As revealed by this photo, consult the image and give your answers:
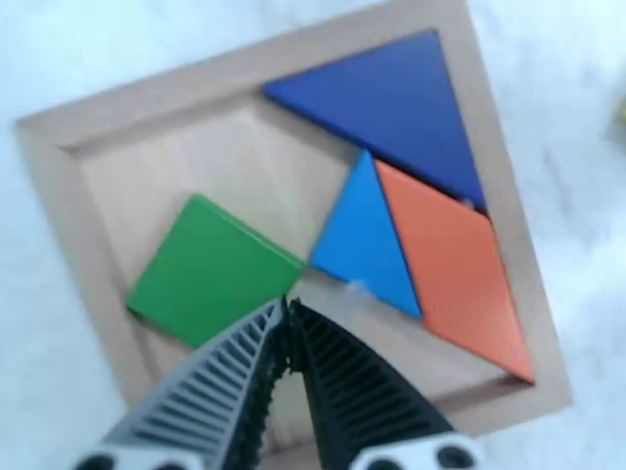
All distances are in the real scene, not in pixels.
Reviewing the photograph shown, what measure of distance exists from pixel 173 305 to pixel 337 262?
0.144 feet

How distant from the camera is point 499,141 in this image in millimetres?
110

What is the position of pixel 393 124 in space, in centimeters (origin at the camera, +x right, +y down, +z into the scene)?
(2.2, -2.5, 10.8)

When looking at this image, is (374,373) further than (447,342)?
No

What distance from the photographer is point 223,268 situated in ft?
0.373

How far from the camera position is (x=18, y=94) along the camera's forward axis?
0.111 m

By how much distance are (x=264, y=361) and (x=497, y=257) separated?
6.4cm

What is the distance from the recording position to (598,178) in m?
0.115

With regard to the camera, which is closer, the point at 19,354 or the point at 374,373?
the point at 374,373

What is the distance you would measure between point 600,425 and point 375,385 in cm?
8.3

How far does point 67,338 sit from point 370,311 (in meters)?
0.082

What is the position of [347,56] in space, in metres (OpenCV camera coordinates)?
(0.011, -0.041, 0.106)

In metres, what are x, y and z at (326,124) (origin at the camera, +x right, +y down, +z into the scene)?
(0.006, -0.025, 0.108)

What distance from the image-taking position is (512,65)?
0.111 m

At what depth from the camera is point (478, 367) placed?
12.3 cm

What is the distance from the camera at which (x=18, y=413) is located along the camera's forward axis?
12.4 centimetres

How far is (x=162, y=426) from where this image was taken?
0.087 metres

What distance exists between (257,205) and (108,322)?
0.050 m

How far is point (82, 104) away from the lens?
10.7 centimetres

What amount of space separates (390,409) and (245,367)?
0.106 feet
